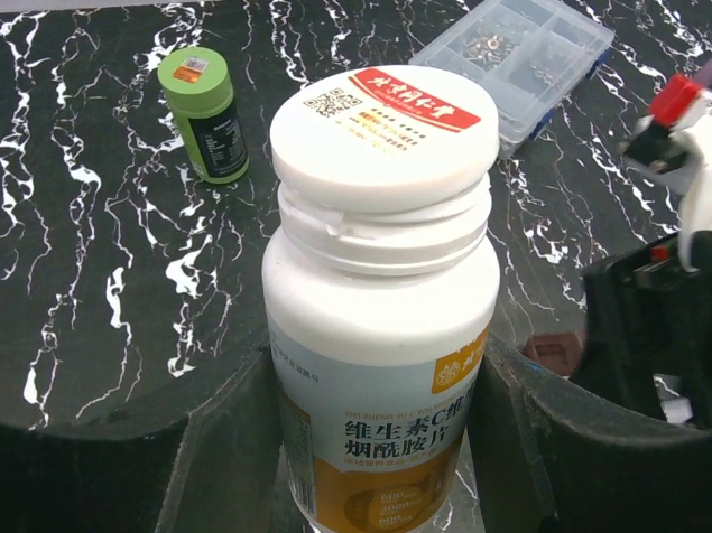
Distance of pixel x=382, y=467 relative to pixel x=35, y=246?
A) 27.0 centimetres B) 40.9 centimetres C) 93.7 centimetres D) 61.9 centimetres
B)
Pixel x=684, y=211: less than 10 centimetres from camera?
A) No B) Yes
A)
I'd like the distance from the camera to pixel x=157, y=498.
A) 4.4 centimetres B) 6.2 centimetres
B)
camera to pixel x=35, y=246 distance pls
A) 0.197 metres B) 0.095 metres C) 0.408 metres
C)
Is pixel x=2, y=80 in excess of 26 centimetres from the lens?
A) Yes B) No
A)
